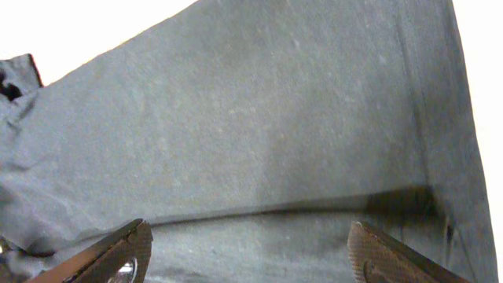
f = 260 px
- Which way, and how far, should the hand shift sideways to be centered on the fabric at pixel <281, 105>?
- It comes to 0.8 inches to the right.
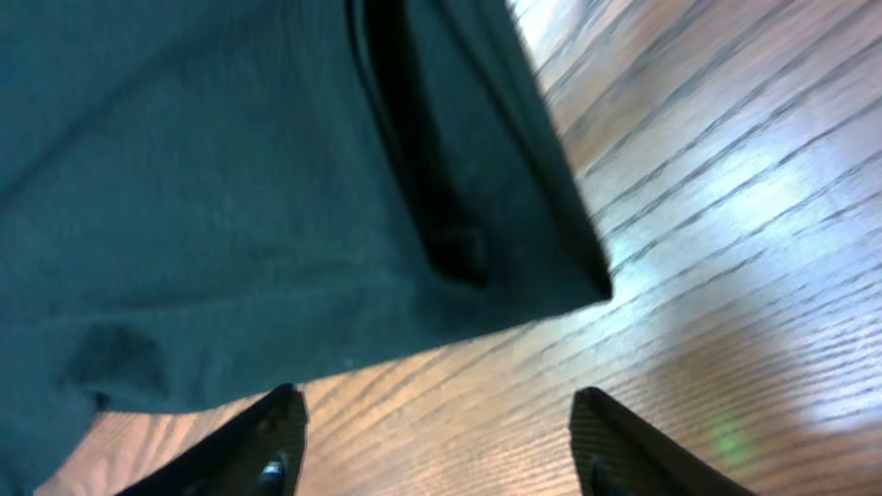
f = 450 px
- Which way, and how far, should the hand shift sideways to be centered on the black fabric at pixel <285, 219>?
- It comes to 2.1 inches to the left.
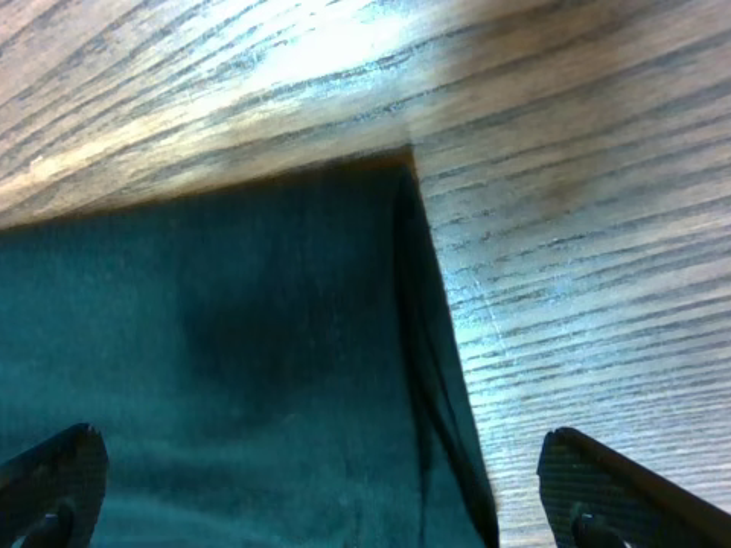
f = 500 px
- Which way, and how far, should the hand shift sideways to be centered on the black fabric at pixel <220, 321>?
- It comes to 1.1 inches to the left.
